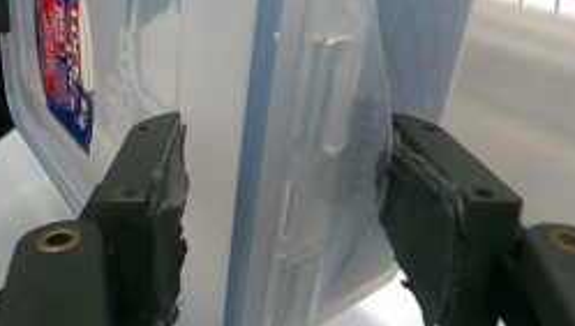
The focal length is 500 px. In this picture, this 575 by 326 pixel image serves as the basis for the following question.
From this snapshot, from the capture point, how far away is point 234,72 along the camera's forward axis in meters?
0.09

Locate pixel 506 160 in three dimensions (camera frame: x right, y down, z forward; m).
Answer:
(0.129, -0.002, 0.311)

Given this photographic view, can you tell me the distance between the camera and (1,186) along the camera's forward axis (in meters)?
0.47

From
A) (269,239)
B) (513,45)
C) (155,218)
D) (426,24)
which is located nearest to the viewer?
(155,218)

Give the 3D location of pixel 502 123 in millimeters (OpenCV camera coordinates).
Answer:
(133, -25, 326)

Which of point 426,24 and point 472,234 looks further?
point 426,24

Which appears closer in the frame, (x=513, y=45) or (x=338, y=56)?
(x=338, y=56)

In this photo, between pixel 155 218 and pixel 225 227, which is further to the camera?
pixel 225 227

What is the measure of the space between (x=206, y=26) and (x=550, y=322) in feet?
0.23

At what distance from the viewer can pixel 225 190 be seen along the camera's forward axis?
97mm

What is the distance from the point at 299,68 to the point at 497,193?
3.6 cm

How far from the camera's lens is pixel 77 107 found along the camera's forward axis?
0.632 feet

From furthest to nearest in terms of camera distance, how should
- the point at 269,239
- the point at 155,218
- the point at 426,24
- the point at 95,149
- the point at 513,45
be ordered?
the point at 513,45
the point at 95,149
the point at 426,24
the point at 269,239
the point at 155,218

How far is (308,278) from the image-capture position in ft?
0.35

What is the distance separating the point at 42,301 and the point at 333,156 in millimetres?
56

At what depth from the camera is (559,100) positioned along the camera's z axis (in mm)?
322

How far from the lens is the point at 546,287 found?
67 millimetres

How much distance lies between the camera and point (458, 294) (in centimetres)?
8.0

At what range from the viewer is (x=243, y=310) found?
0.323 ft

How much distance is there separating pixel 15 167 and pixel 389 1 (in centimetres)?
48.3

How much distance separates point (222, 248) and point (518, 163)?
10.02 inches

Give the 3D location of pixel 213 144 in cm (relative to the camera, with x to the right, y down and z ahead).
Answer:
(-1.5, -0.4, 9.8)
